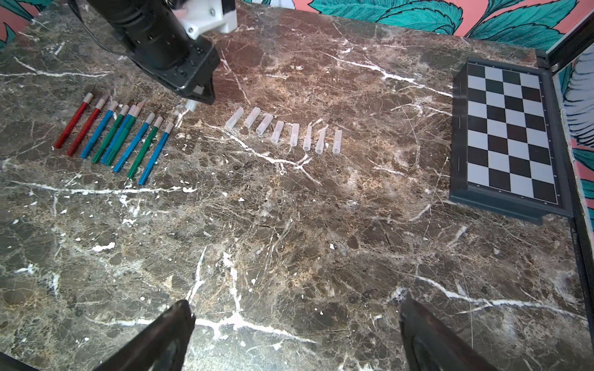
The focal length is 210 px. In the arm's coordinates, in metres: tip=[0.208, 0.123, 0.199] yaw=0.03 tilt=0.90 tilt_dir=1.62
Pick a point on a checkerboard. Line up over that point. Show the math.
Checkerboard: pixel (511, 134)
Where the gripper would land: (298, 300)
Offset right in the image ≈ 0.317 m
Offset up in the image ≈ 0.210 m
Image right, in the arm's axes = (cos(yaw), sin(yaw)) = (cos(0.03), sin(0.03)) = (1.000, 0.030)
Image up, in the arm's axes = (-sin(yaw), cos(yaw)) = (-0.030, 1.000)
Move = offset right × image right + offset up × image up = 0.317 × (1.000, 0.030) + 0.210 × (-0.030, 1.000) = (0.311, 0.220) m
New position = tip + move = (0.208, 0.123) + (0.311, 0.220) = (0.519, 0.343) m
Length of the move = √(0.311² + 0.220²) = 0.381 m
Lined up before the move (within 0.02 m)? 0.381 ≥ 0.02, so no
